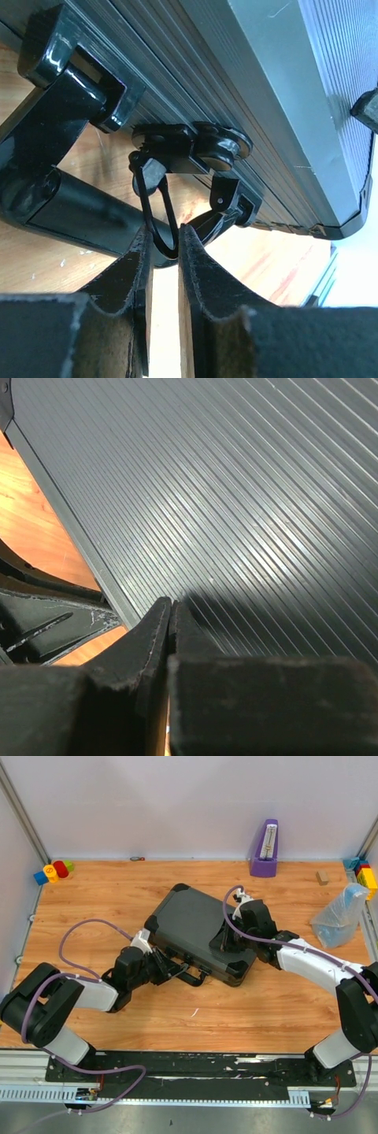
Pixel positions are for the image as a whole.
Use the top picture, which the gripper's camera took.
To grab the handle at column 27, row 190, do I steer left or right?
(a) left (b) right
a
